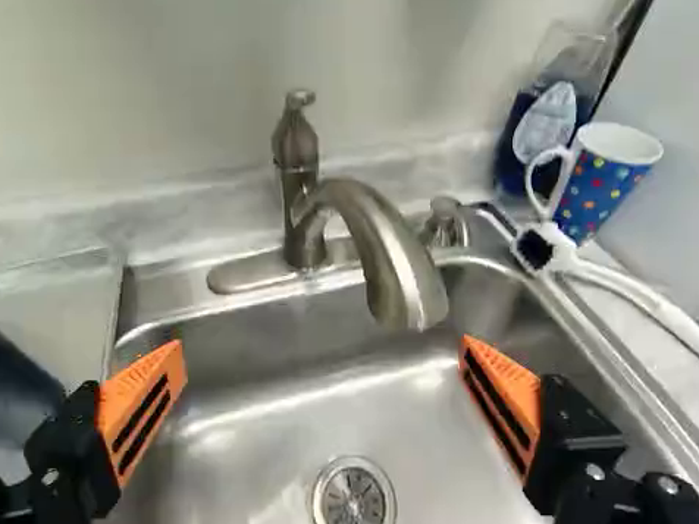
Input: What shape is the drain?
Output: The drain is round.
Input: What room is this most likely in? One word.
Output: Kitchen
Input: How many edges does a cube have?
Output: A cube has 12 edges.
Input: Which object lies further away from the lens, the tap seen at (x=386, y=253) or point (x=285, y=335)?
Output: point (x=285, y=335)
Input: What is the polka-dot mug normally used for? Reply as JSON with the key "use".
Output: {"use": "drinking beverages"}
